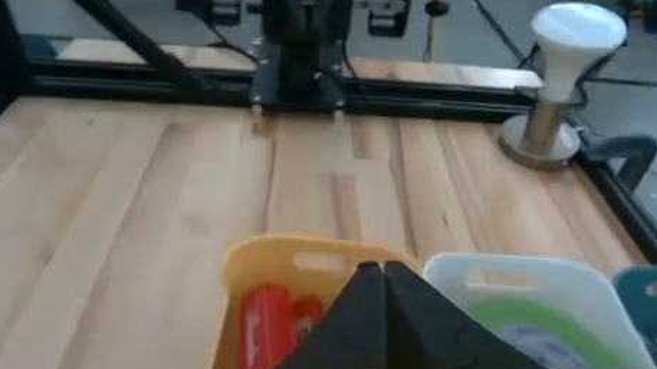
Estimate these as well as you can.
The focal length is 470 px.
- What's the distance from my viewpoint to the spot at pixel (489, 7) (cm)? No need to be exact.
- Approx. 340 cm.
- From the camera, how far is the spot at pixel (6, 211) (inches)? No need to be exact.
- Approx. 17 in.
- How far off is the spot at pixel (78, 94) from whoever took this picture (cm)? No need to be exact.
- Approx. 61 cm.
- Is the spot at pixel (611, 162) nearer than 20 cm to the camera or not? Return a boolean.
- False
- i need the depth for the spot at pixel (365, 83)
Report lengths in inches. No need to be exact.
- Approx. 26 in.
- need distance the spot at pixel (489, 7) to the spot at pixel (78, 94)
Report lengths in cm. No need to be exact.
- Approx. 337 cm.
